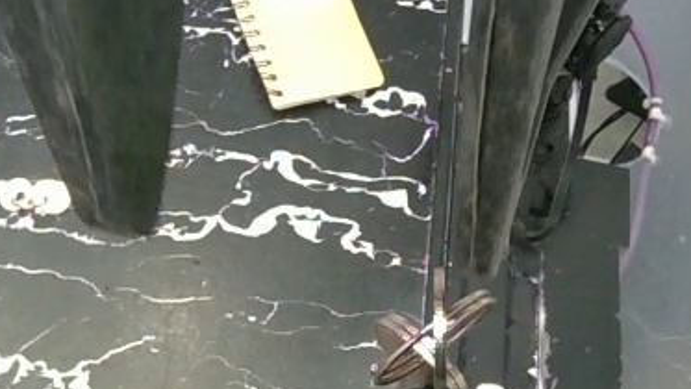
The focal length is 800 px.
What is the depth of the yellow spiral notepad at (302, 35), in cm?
57.7
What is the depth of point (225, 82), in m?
0.538
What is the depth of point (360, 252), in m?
0.512
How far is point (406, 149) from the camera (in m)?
0.548
